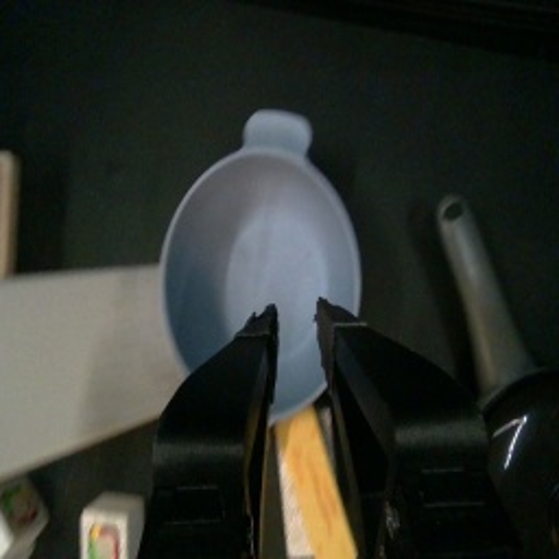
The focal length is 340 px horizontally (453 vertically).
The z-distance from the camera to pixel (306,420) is 24.7 centimeters.
